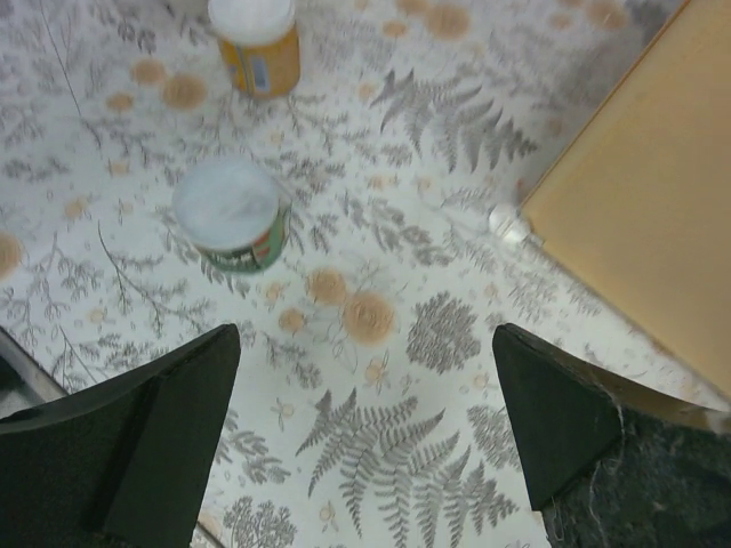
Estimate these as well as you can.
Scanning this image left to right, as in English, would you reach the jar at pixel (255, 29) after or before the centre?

Before

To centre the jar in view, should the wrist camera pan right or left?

Left

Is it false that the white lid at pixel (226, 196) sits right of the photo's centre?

Yes

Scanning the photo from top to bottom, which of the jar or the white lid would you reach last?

The white lid

